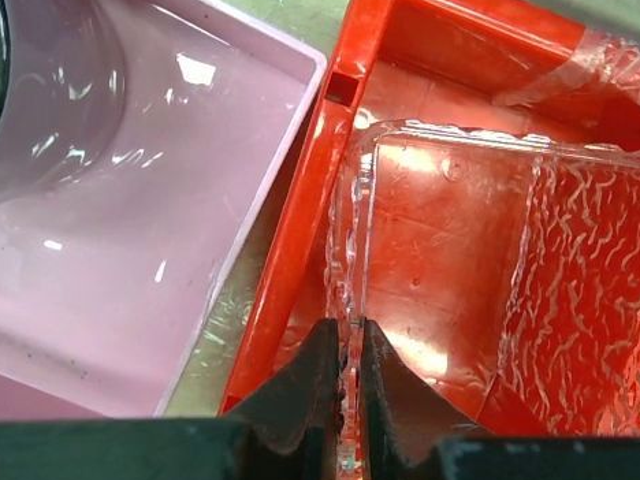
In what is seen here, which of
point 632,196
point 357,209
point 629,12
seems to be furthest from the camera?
point 629,12

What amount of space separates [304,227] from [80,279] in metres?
0.120

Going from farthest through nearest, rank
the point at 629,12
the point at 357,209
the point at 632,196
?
the point at 629,12, the point at 632,196, the point at 357,209

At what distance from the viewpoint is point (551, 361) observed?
183 millimetres

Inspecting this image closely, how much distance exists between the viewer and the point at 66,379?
0.224 meters

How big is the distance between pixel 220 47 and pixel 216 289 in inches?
3.91

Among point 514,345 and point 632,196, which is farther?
point 514,345

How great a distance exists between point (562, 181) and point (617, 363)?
6.5 cm

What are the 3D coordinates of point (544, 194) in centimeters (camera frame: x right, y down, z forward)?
(8.3, -1.7, 19.5)

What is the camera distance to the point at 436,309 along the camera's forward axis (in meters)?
0.221

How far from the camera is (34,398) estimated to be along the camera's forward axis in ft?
0.719

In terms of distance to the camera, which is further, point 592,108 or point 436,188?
point 436,188

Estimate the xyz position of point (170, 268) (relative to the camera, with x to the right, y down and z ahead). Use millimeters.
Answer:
(-59, 12, 217)

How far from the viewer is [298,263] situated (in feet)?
0.461

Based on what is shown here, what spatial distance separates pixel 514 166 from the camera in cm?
19.9

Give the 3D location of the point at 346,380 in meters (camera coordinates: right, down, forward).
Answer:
(0.006, 0.031, 0.118)

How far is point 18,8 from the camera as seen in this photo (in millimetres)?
121

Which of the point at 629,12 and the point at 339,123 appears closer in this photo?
the point at 339,123

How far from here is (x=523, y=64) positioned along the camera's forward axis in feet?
0.470

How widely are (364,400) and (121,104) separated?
158 millimetres

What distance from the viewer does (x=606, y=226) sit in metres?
0.160

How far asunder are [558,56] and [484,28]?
20 millimetres

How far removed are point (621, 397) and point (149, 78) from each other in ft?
0.625
